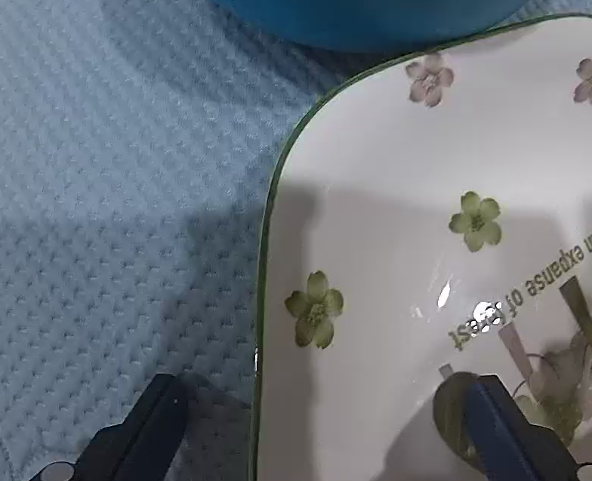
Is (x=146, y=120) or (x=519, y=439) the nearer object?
(x=519, y=439)

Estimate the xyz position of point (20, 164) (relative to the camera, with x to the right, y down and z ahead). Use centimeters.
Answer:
(-10.5, -3.0, 15.2)

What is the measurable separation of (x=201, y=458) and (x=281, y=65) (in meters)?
0.14

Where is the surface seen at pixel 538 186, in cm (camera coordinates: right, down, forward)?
(7.6, -1.8, 13.0)

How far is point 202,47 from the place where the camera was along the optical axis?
163 mm

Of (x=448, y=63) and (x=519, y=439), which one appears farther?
(x=448, y=63)

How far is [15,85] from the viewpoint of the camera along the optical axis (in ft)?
0.52

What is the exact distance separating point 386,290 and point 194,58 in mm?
111

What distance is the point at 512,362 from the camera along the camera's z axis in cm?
12.2

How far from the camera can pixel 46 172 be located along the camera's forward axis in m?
0.15

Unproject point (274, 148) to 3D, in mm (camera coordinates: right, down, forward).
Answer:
(-7, -31, 155)

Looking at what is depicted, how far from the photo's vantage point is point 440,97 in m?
0.12

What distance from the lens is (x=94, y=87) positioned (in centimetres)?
15.8

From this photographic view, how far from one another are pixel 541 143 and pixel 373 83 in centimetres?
5.9

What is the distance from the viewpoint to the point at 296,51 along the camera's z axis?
0.16m

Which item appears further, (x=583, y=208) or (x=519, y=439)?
(x=583, y=208)

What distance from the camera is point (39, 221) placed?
0.483 feet

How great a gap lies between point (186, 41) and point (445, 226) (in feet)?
0.39

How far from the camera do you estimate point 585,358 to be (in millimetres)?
121

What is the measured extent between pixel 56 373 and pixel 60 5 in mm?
150

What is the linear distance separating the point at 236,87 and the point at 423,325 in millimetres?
103
